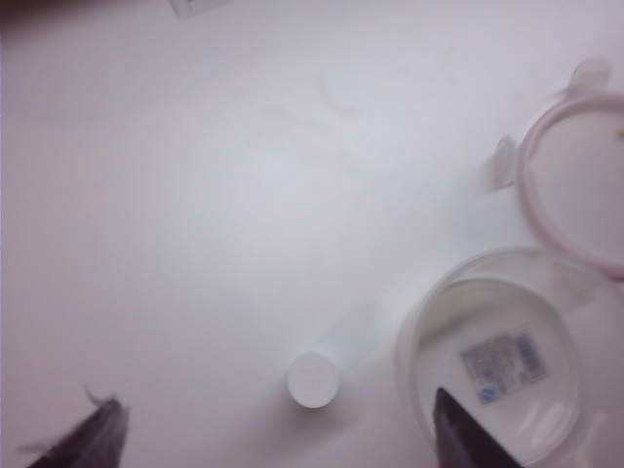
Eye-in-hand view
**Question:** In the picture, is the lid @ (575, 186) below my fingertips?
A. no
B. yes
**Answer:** A.

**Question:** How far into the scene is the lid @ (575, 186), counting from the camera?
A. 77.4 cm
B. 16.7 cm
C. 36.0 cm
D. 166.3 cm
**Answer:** C.

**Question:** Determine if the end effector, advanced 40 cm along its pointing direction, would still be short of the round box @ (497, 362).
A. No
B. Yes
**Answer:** A.

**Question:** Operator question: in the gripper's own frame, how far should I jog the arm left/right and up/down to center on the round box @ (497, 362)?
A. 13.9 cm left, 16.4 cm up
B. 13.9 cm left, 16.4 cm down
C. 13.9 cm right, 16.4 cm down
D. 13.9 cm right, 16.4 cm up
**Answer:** C.

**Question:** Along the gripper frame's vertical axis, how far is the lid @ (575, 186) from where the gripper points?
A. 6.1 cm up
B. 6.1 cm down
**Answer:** B.

